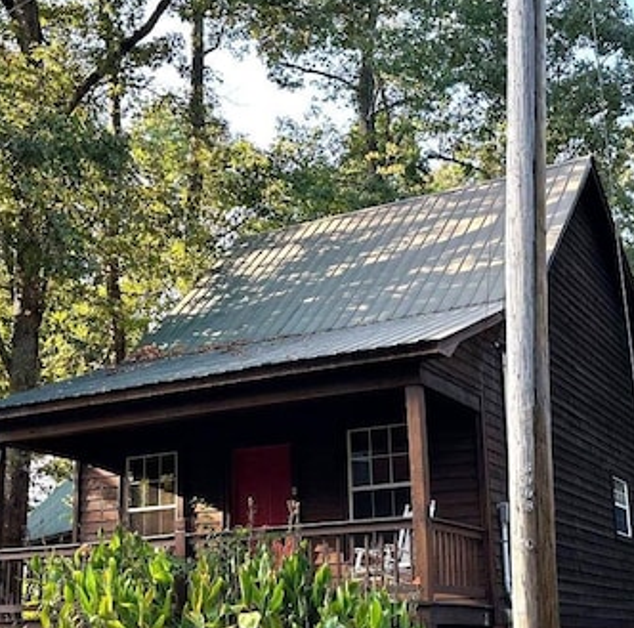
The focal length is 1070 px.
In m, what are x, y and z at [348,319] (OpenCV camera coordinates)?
(0.42, 0.09, 14.71)

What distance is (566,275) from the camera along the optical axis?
1611cm

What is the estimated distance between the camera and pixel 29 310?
19.7 m

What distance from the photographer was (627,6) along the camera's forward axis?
26.4 meters

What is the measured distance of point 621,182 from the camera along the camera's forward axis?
2843cm

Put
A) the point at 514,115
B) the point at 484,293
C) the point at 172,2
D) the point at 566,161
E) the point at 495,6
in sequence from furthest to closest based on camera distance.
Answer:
the point at 495,6, the point at 172,2, the point at 566,161, the point at 484,293, the point at 514,115

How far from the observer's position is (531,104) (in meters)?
6.60

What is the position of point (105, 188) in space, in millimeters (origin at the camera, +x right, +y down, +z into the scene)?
(-3738, -2221, 18887)

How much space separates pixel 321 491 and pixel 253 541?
1926 millimetres

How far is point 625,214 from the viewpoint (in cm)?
2657

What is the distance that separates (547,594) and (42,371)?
20875 mm

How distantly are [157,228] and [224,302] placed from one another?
4.90 m

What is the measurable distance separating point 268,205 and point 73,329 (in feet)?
17.9

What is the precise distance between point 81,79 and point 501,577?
13674 mm

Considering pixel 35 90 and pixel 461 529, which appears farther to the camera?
pixel 35 90

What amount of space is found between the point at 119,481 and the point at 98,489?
618 mm

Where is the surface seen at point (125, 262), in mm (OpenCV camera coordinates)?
(-3845, -1026, 21298)

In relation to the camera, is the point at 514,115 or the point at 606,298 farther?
the point at 606,298

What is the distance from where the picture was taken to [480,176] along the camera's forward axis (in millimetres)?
29008

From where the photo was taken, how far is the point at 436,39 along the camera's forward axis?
27.4m

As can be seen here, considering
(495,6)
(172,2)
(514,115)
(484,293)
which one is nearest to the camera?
(514,115)

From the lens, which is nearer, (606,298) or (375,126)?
(606,298)

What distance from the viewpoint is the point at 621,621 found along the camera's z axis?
52.4ft
